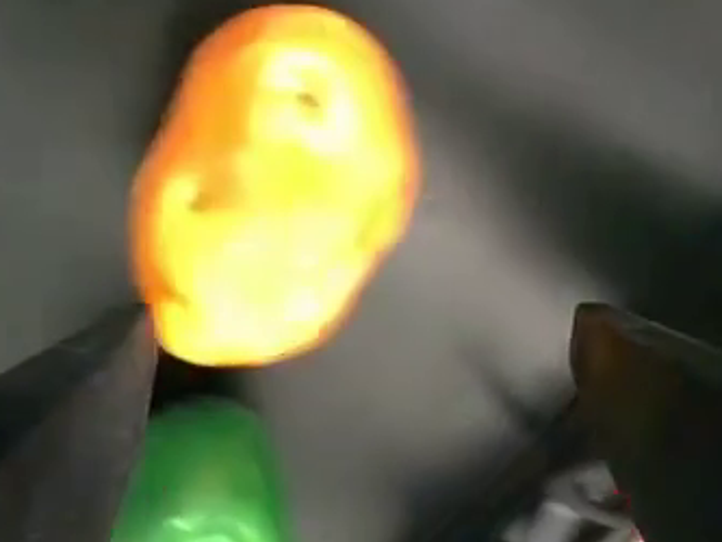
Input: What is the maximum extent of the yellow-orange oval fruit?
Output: about 0.094 m
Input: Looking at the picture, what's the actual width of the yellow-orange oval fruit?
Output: about 0.064 m
